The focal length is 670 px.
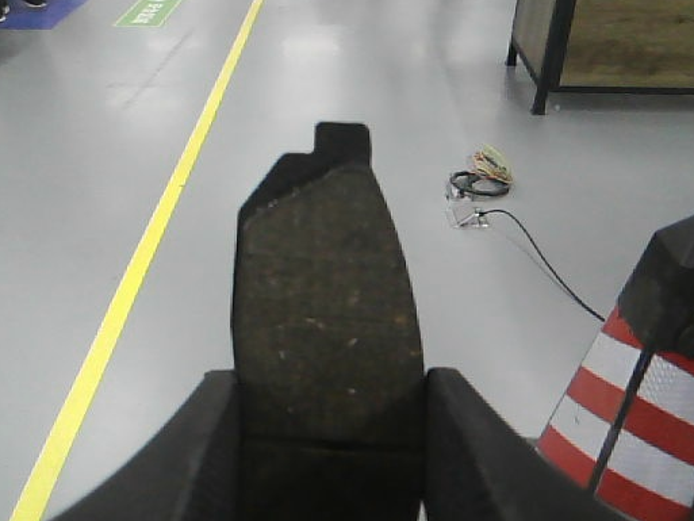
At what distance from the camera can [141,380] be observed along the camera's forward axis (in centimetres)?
145.9

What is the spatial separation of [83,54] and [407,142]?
175.7 cm

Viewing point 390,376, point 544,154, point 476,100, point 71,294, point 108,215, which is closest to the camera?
point 390,376

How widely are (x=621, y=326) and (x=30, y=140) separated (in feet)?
7.25

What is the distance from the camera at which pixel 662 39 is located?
2574 mm

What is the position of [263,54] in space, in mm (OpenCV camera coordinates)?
(-409, -1003, 3235)

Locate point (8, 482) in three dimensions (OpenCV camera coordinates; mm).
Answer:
(-629, 413, 1243)

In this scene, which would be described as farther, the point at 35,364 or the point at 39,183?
the point at 39,183

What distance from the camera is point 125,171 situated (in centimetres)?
225.0

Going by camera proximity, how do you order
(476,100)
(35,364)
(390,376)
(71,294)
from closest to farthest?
(390,376) → (35,364) → (71,294) → (476,100)

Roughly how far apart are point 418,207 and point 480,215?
194mm

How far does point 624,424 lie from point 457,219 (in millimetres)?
1170

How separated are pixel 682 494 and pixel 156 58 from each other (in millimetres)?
2910

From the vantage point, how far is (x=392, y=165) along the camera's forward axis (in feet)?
7.66

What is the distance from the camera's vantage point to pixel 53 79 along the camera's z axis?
2.93 meters

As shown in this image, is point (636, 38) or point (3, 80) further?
point (3, 80)

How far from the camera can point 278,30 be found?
3.56 metres

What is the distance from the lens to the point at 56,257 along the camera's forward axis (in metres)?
1.83

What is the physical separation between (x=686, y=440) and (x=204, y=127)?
203.9cm

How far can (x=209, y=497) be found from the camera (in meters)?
0.09

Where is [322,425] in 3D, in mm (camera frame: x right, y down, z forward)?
(-4, 28, 115)

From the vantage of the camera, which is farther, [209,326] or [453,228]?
[453,228]

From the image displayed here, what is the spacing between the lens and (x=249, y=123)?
258.2cm
